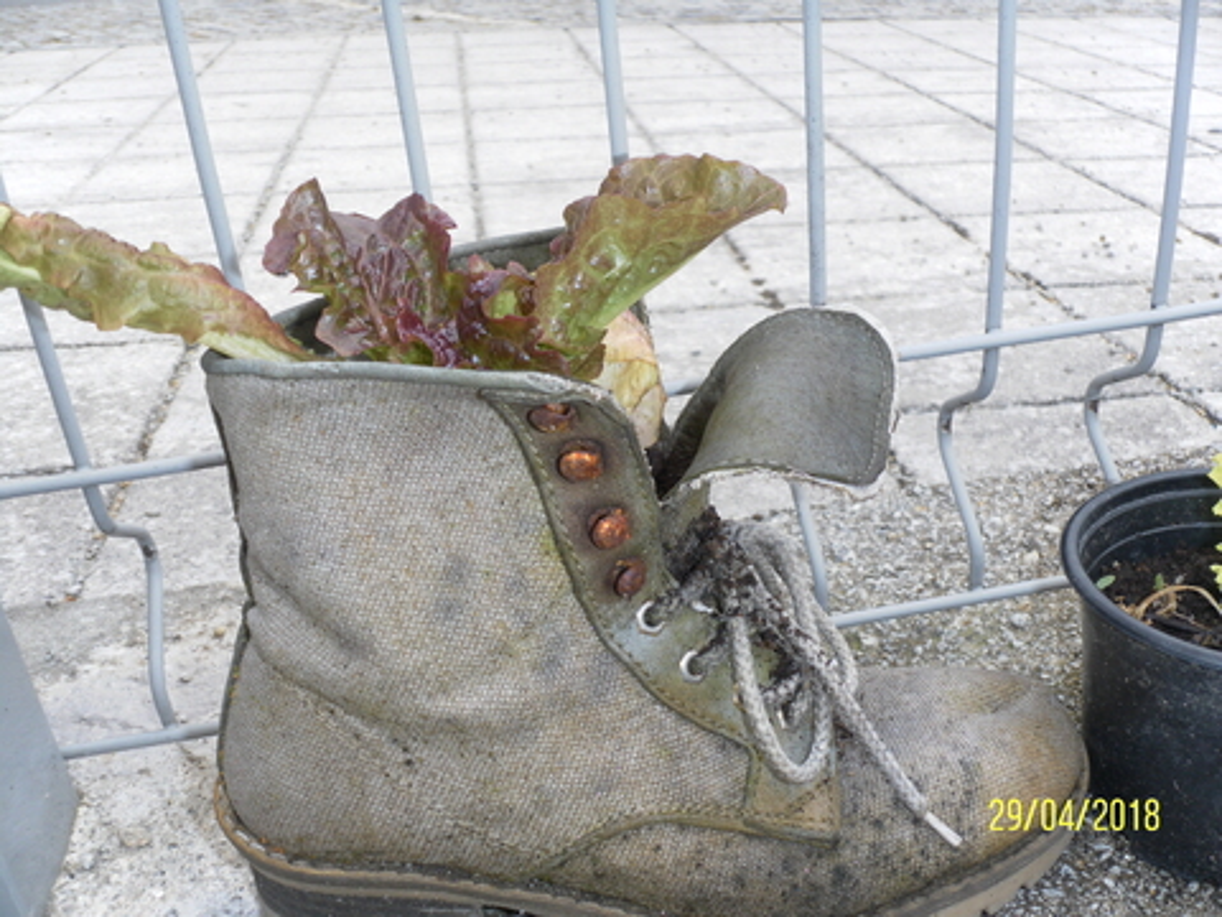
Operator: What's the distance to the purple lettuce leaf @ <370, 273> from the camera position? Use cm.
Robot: 65.9
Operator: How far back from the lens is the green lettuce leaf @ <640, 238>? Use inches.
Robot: 24.7
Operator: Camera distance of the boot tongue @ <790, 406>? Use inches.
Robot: 24.0
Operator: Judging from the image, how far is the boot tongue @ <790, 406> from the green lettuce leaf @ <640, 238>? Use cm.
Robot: 8.0
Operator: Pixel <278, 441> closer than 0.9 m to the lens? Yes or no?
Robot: Yes.
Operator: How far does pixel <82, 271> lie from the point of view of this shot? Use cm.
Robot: 61.7
